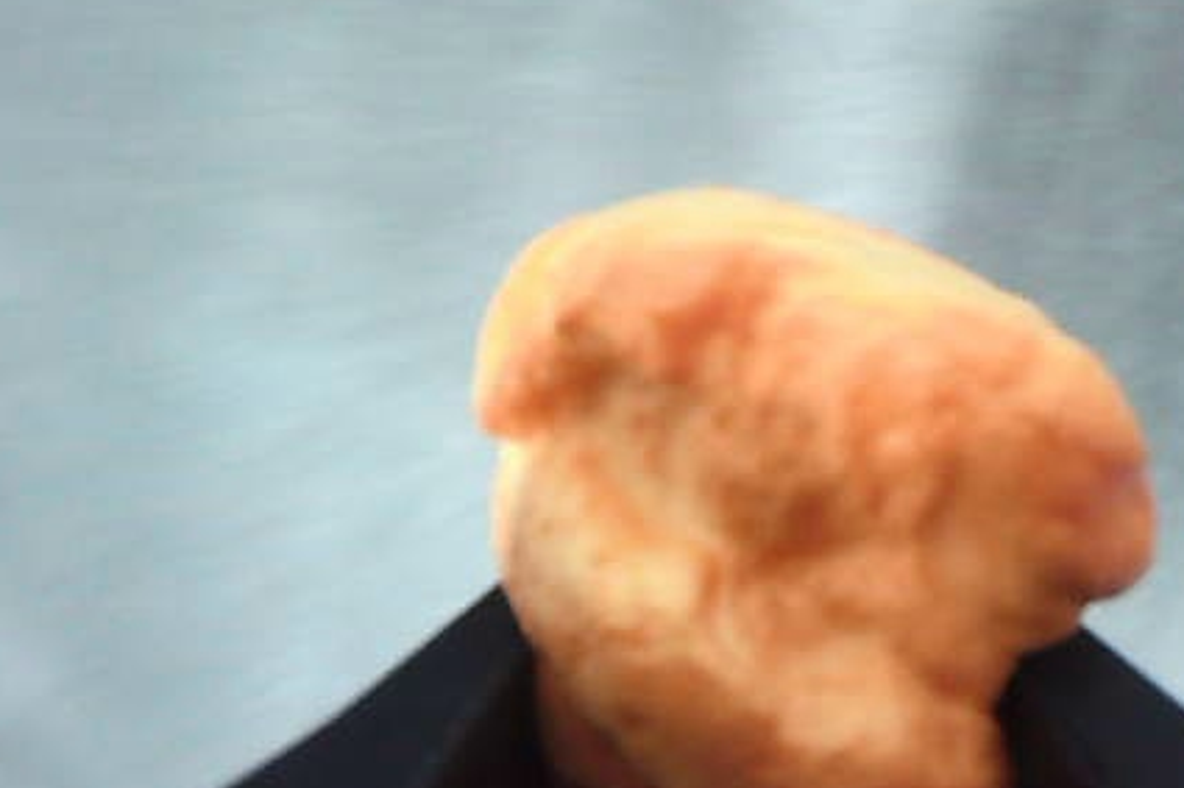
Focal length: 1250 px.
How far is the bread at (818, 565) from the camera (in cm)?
8.7
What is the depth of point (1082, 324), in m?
0.205
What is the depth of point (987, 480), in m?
0.082
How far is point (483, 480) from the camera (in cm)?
23.5
